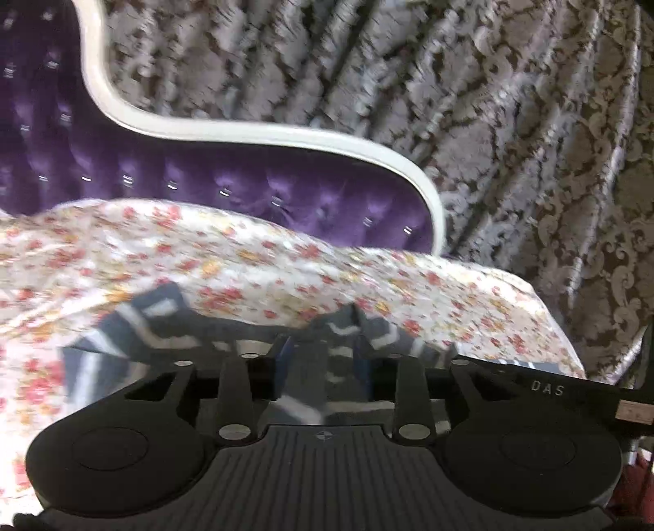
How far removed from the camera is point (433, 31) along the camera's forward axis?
419 millimetres

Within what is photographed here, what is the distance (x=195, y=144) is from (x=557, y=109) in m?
0.80

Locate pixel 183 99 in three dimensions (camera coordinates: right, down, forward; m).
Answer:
(-0.265, -0.330, 0.465)

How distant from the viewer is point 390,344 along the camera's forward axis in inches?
14.21

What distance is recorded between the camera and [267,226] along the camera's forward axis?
51.9 cm

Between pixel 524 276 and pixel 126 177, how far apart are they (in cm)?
99.2

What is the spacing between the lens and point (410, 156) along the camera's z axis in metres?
0.62

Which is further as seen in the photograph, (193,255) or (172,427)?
(193,255)

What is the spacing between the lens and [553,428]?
5.0 centimetres

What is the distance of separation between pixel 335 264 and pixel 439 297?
19.7 cm

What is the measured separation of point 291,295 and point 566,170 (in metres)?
0.79

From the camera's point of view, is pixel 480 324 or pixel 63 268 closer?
pixel 63 268

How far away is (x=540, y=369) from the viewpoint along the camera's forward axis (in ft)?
1.32

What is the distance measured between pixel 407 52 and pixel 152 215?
0.57 metres

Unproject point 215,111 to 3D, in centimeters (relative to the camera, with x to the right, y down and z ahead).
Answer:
(-20.1, -30.1, 48.7)

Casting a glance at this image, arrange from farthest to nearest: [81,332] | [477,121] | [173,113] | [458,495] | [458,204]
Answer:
[458,204]
[477,121]
[173,113]
[81,332]
[458,495]

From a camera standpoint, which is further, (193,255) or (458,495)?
(193,255)

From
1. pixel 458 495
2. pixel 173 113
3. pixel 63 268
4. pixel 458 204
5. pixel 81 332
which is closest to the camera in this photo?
pixel 458 495

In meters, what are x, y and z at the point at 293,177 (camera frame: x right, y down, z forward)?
(-0.054, -0.173, 0.531)

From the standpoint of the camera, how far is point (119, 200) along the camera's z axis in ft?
1.42

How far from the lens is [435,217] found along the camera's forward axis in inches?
26.25

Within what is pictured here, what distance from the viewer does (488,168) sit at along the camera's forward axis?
61.3 cm

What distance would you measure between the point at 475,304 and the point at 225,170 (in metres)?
0.53
